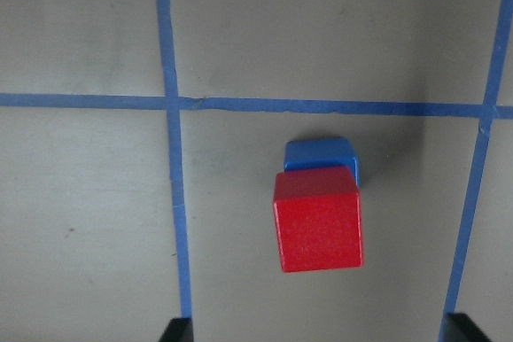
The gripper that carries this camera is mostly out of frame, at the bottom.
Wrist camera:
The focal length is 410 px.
Calculate the tool-frame translation, excluding approach, that aligns the gripper with the blue block at <335, 151>. Give it in metres. Use a full sentence.
=> Pointing the fingers straight at the blue block at <335, 151> calls for a shift of 0.021 meters to the right and 0.062 meters up.
Estimate the distance from the camera to the blue block at <335, 151>. Give it in metres. Use a full sentence.
=> From the lens, the blue block at <335, 151> is about 0.284 meters away.
Robot self-check: advance 0.12 meters in gripper direction; still short of the red block at <315, 200>?
=> no
My hand camera: how far up or down to the red block at <315, 200> from my aim, in metres? Use a full sentence.
=> On the wrist cam picture, the red block at <315, 200> is away from where the fingers aim, vertically, by 0.037 meters up.
